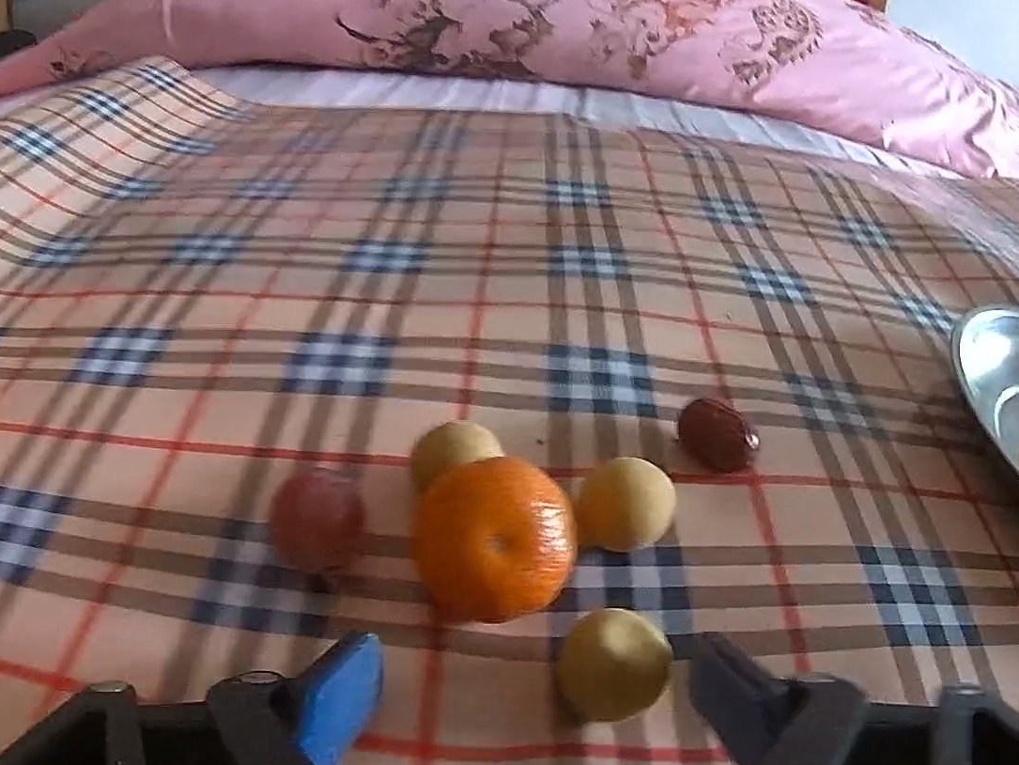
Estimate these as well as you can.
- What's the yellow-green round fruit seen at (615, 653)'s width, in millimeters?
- 27 millimetres
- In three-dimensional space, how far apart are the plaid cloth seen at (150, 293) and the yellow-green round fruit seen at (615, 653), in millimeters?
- 272 millimetres
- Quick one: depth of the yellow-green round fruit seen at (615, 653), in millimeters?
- 155 millimetres
